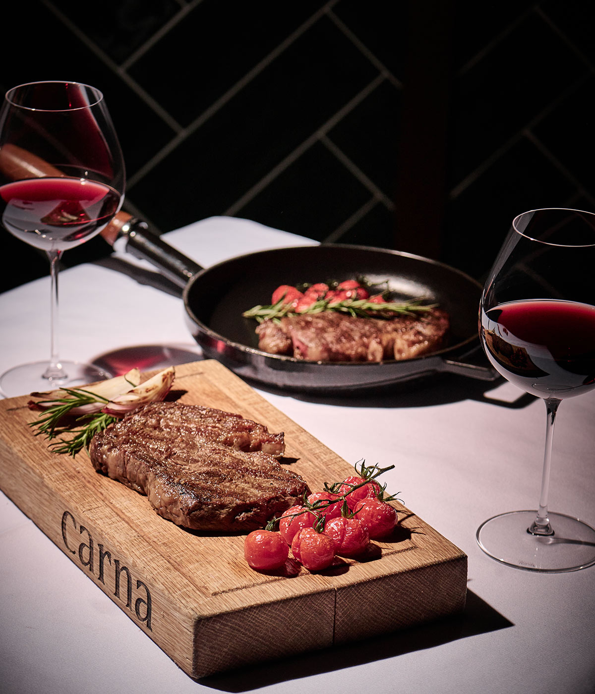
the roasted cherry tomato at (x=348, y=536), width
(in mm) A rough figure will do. Roughly 29 mm.
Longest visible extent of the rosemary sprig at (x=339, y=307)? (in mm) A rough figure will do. Roughly 174 mm.
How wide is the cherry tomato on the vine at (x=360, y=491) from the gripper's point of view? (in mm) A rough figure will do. Roughly 29 mm.
